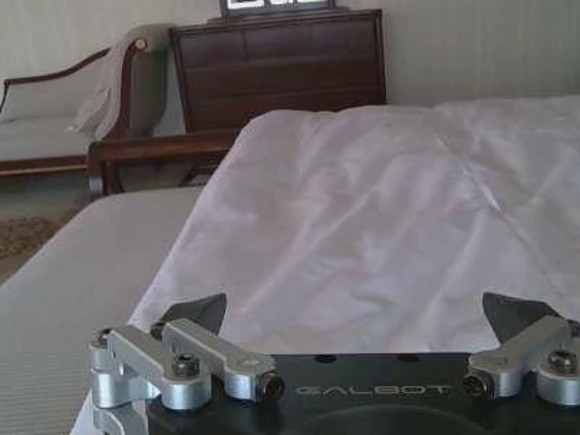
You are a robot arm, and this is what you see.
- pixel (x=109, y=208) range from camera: 1.58 meters
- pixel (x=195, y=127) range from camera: 3.21 meters
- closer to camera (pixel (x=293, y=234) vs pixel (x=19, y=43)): Pixel (x=293, y=234)
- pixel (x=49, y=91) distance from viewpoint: 3.52 meters
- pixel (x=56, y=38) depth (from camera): 3.52 meters
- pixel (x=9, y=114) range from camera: 3.58 meters
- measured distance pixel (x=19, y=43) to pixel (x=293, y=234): 3.39 meters
